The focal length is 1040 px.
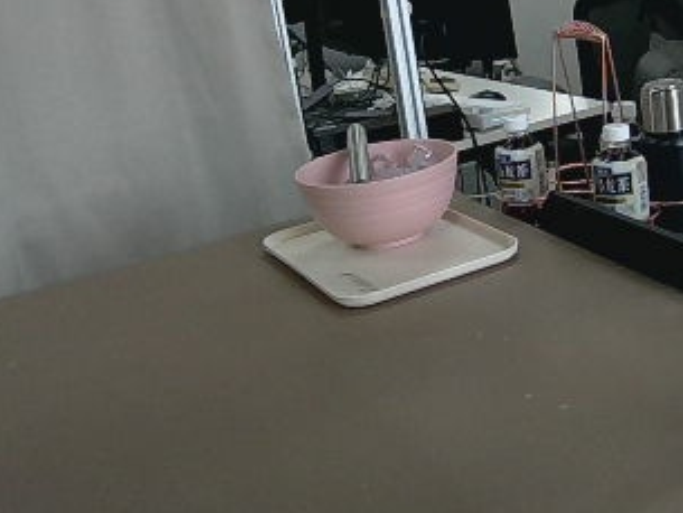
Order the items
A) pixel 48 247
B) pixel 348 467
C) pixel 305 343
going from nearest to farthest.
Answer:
pixel 348 467 → pixel 305 343 → pixel 48 247

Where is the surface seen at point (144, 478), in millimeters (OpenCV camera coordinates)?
(-146, 166, 833)

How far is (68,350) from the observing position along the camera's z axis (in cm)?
112.8

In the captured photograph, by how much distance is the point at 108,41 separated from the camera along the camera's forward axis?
191.4 centimetres

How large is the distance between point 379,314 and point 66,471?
330 mm

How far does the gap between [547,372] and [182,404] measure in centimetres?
32.0

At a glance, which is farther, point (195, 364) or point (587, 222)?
point (587, 222)

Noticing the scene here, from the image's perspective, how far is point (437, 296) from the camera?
107.2 centimetres

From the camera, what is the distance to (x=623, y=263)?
1060 millimetres

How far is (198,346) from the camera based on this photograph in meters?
1.064

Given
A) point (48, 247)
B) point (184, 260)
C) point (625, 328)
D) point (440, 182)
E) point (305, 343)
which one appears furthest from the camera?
point (48, 247)

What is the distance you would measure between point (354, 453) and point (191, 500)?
0.121 metres

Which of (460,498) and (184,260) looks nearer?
(460,498)

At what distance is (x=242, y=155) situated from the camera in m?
2.041

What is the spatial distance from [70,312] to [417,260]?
39.7 cm

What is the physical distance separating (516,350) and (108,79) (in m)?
1.231

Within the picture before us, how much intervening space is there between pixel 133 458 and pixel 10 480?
9.5 centimetres

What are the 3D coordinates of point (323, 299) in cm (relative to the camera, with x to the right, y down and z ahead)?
(-1.8, 4.5, 112.9)

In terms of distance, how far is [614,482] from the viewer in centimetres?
69.0

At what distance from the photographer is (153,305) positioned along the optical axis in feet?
3.962

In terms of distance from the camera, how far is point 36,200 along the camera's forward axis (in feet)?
6.318

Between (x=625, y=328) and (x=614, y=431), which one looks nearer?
(x=614, y=431)

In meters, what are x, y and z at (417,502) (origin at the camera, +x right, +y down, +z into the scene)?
(0.053, 0.167, 0.722)
